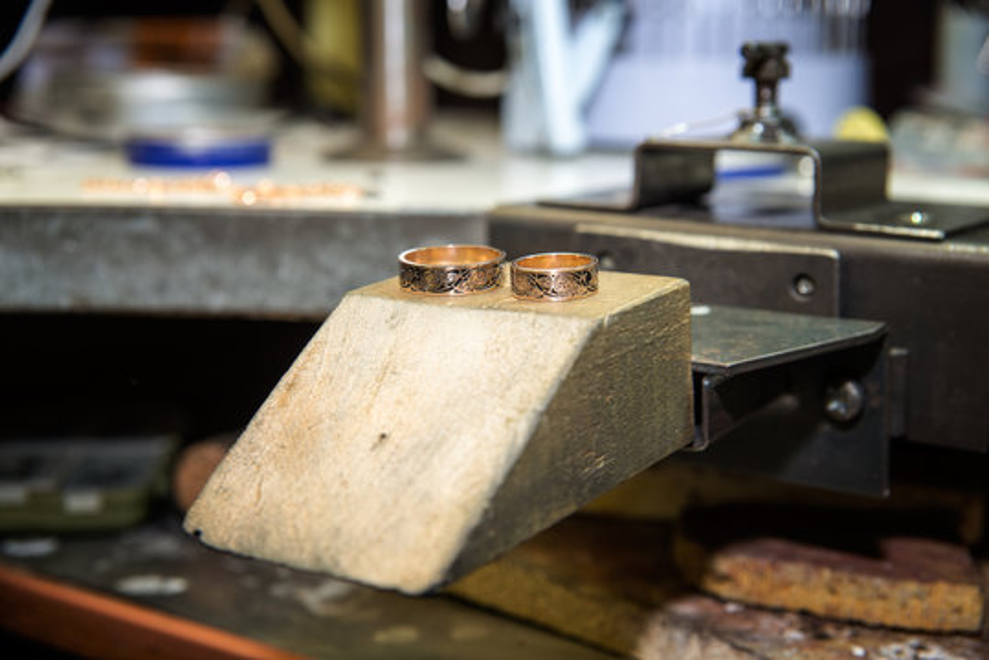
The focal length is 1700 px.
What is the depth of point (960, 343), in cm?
44.4
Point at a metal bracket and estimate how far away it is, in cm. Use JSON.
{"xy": [828, 195], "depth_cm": 47.2}
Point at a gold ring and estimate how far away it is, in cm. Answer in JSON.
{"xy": [450, 270], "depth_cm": 37.6}
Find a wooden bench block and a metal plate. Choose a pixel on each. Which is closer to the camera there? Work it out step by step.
Wooden bench block: pixel (454, 428), depth: about 35.1 cm
Metal plate: pixel (767, 338), depth: about 41.1 cm
Comparison: 35.1 < 41.1
Answer: wooden bench block
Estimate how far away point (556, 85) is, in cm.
68.8
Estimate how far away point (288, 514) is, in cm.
35.5
